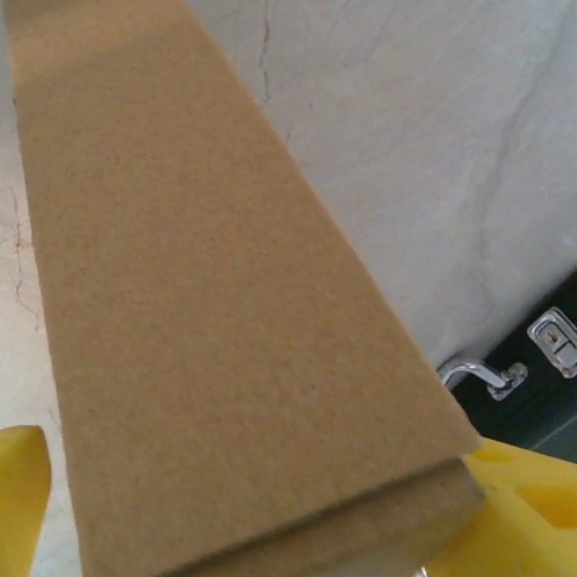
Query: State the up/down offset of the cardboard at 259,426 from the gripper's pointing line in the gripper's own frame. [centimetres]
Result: Up 2.7 centimetres
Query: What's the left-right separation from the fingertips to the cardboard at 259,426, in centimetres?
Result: Right 0.3 centimetres
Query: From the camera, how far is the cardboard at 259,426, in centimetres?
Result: 6.1 centimetres
